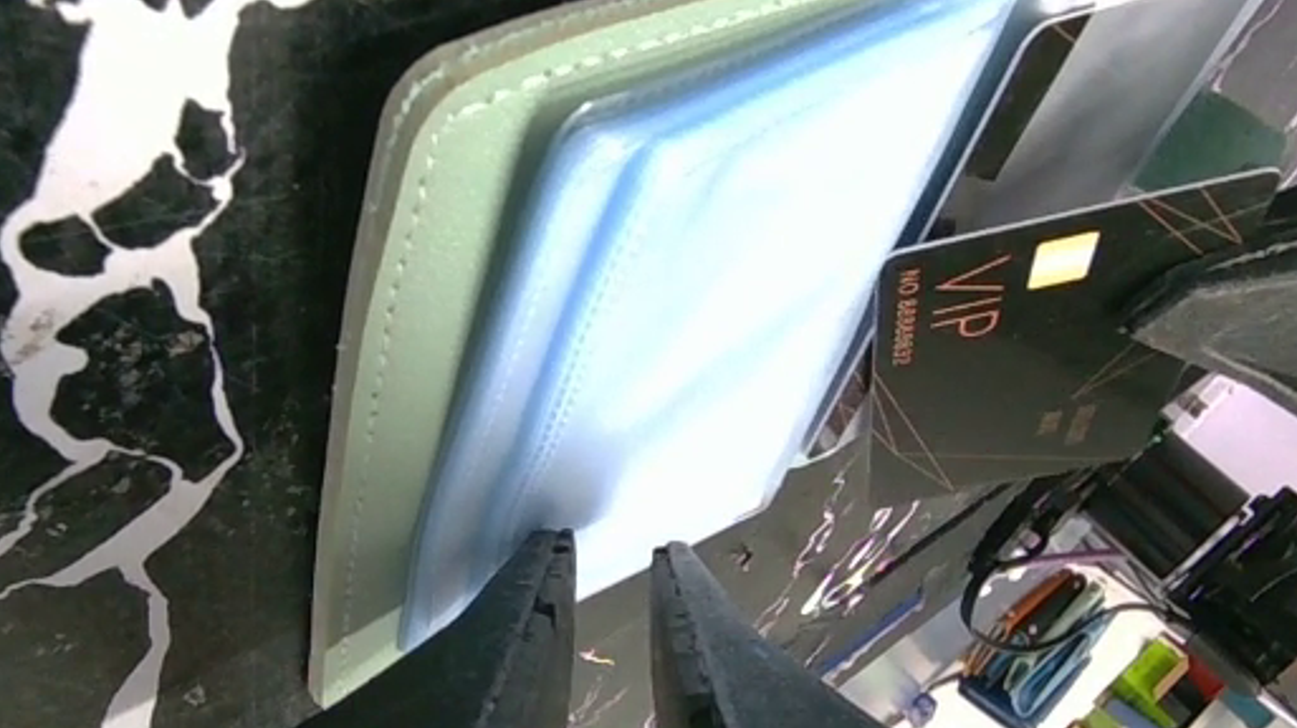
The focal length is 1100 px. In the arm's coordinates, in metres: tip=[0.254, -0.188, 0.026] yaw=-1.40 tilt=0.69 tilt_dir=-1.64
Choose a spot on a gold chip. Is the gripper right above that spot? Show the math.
Gold chip: at (1063, 261)
Spot straight below the gripper: (591, 536)
Offset right in the image ≈ 0.074 m
Offset up in the image ≈ 0.017 m
Image right, in the arm's axes = (cos(yaw), sin(yaw)) = (cos(-1.40), sin(-1.40)) = (0.170, -0.985)
Image up, in the arm's axes = (-sin(yaw), cos(yaw)) = (0.985, 0.170)
Move = offset right * image right + offset up * image up = 0.074 * (0.170, -0.985) + 0.017 * (0.985, 0.170) = (0.029, -0.070) m
Target = tip + move = (0.254, -0.188) + (0.029, -0.070) = (0.283, -0.258) m
Length of the move = sqrt(0.029^2 + (-0.070)^2) = 0.076 m
Lined up (within 0.02 m)? 0.076 >= 0.02, so no
